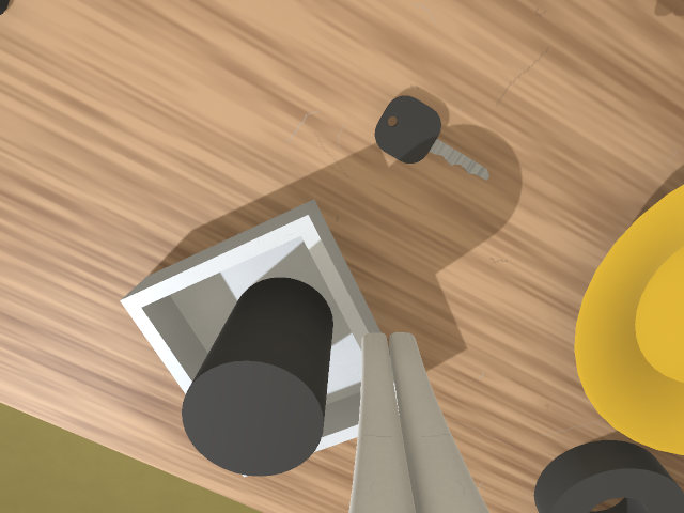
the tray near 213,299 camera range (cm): 21.3
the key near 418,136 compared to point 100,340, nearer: key near 418,136
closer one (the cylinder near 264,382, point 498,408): cylinder near 264,382
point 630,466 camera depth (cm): 22.2
